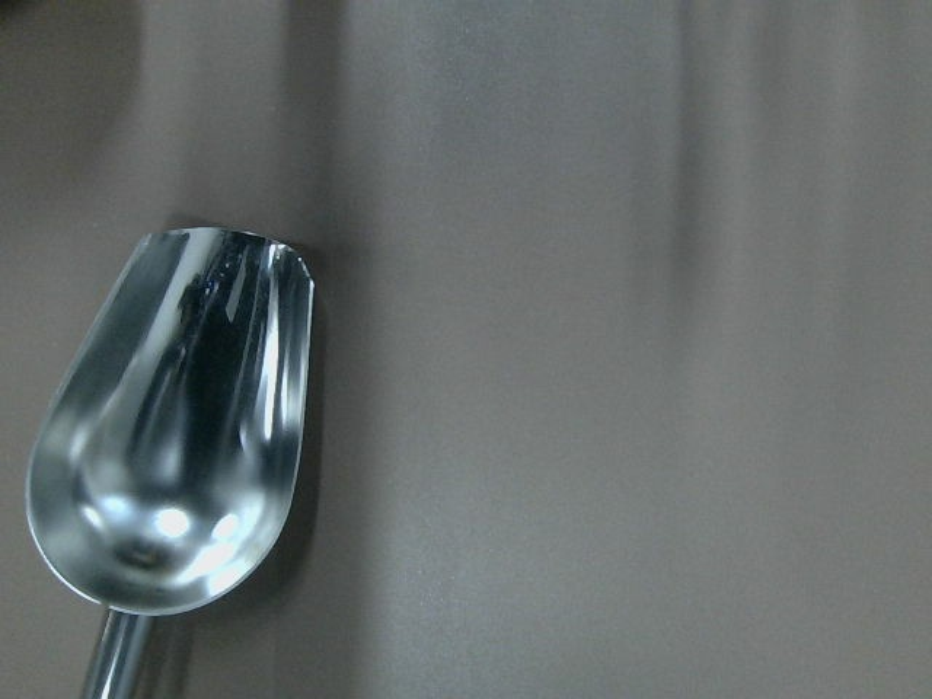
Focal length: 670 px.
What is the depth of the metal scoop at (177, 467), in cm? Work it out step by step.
Actual size: about 9.4 cm
Edge pixels: (37, 437), (292, 493)
Size in pixels = sqrt((292 - 37)^2 + (493 - 437)^2) = 261 px
Distance = focal length * actual size / size in pixels = 670 * 9.4 / 261 = 24.1 cm
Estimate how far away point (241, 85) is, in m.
0.275
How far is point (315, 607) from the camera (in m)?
0.288
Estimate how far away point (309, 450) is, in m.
0.284
